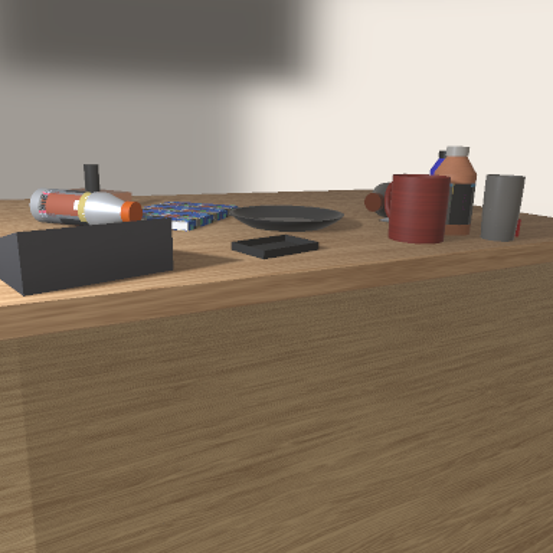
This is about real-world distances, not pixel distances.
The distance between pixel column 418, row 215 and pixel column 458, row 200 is 0.097m.
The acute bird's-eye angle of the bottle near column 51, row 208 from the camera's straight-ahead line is 70 deg.
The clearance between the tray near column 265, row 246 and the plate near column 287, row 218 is 0.044m.
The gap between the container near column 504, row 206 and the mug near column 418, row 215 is 0.056m.
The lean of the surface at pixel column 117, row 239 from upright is 0 deg.
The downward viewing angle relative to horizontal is 15 deg.
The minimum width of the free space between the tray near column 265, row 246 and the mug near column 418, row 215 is 0.124m.
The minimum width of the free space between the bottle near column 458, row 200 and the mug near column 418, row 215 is 0.022m.
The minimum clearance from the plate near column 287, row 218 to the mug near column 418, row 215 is 0.058m.
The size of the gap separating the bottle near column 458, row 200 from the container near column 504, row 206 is 0.015m.
